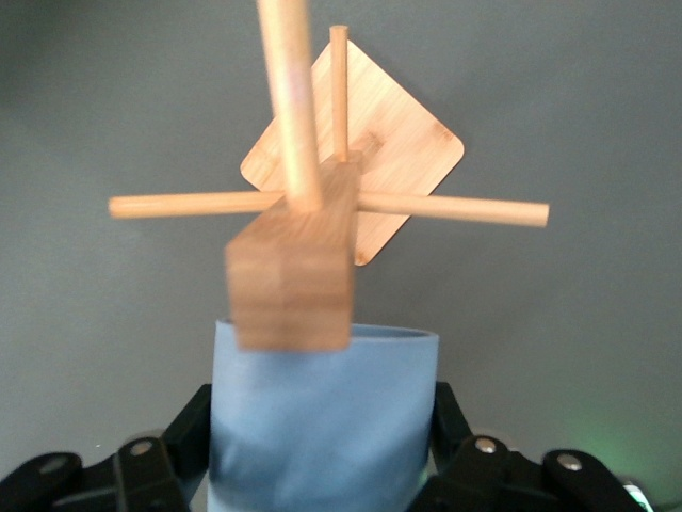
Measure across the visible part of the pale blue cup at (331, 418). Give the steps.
True size ≈ 6.6 cm
Opposite edges: (211, 416), (430, 421)
Size in the image = √((430 - 211)² + (421 - 416)²) = 219 px
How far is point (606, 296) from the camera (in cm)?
44.1
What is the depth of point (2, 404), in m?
0.517
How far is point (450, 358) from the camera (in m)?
0.471
